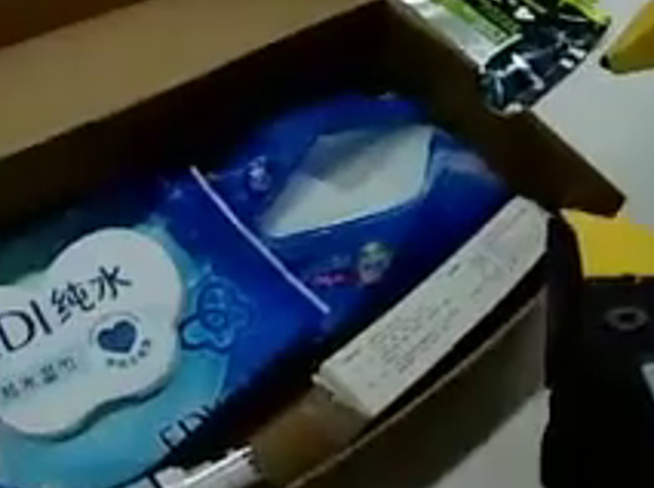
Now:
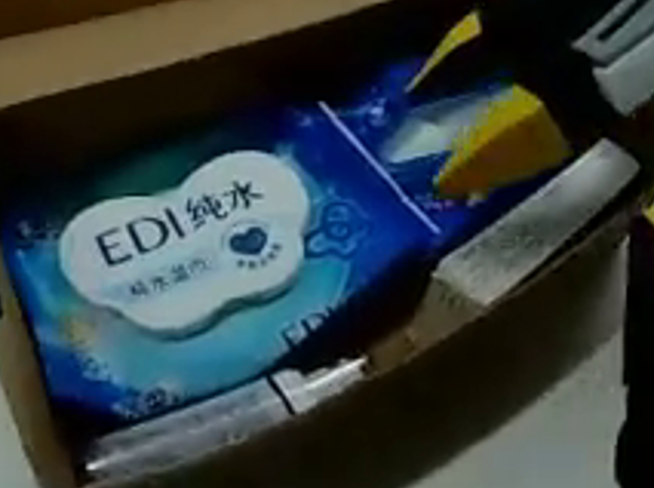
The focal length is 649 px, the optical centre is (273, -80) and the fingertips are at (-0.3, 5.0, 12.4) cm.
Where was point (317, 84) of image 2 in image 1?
[188, 147]
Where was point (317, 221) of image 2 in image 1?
[192, 308]
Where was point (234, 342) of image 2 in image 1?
[112, 444]
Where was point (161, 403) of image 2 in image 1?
out of view
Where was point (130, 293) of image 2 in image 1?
[2, 395]
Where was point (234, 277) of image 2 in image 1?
[105, 377]
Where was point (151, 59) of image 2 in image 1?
[9, 139]
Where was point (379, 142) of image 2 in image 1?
[258, 212]
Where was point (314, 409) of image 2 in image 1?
out of view
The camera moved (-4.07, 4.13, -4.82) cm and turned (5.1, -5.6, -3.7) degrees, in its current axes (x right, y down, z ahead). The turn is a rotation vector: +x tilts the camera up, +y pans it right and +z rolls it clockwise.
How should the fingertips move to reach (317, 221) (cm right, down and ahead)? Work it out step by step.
In image 1: (192, 308)
Lens distortion: too large to triangulate
Depth ≈ 25.7 cm
Right of the camera ≈ 1.9 cm
Down from the camera ≈ 12.9 cm
From the fingertips = (right, down, depth) − fingertips = (1.9, 12.9, 25.7) − (-0.3, 5.0, 12.4) = (2.2, 7.9, 13.3) cm
Between the fingers? no
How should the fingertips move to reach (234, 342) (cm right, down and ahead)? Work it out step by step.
In image 1: (112, 444)
Lens distortion: too large to triangulate
Depth ≈ 21.1 cm
Right of the camera ≈ -1.5 cm
Down from the camera ≈ 16.2 cm
From the fingertips = (right, down, depth) − fingertips = (-1.5, 16.2, 21.1) − (-0.3, 5.0, 12.4) = (-1.2, 11.2, 8.7) cm
Between the fingers? no
